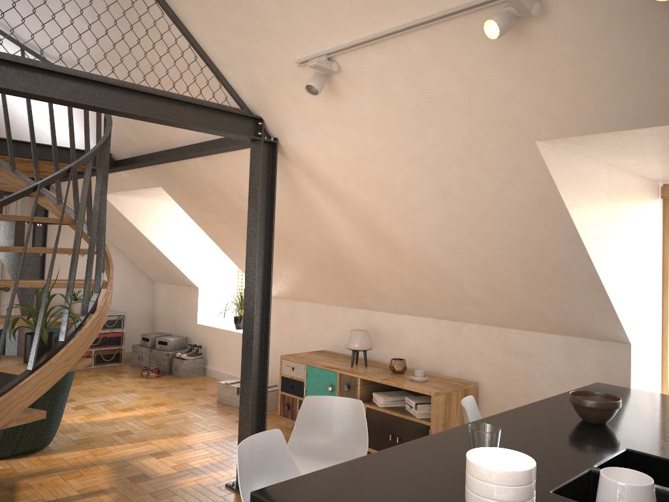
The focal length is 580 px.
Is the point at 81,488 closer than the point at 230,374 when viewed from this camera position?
Yes

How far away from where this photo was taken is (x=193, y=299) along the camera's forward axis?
771cm

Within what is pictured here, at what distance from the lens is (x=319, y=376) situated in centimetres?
500

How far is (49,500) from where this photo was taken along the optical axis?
3.61 metres

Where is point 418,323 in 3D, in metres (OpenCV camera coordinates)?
(0.73, 0.84, 5.00)

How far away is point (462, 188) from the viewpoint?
343cm

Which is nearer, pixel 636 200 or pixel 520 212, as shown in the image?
pixel 520 212

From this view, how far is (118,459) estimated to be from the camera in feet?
14.3

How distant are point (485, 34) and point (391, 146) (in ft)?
3.85

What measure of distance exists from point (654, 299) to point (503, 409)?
1341mm

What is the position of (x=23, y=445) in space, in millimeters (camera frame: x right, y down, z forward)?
(-2310, 1625, 4296)

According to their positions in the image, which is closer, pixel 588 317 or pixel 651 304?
pixel 588 317

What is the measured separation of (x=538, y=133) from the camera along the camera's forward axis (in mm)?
2837

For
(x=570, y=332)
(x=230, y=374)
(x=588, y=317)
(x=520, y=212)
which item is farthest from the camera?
(x=230, y=374)

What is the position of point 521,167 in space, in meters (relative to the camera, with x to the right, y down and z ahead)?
(0.99, -0.31, 3.07)

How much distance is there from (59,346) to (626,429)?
299 cm

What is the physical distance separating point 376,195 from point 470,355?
1.63 metres

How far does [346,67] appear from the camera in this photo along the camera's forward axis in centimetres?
315

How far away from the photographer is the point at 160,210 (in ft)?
23.8

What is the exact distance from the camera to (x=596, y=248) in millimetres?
3391

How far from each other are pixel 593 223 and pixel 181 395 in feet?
15.4

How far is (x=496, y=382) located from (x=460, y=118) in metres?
2.33

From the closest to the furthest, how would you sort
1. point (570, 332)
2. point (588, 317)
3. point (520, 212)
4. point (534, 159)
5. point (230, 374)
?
point (534, 159) < point (520, 212) < point (588, 317) < point (570, 332) < point (230, 374)
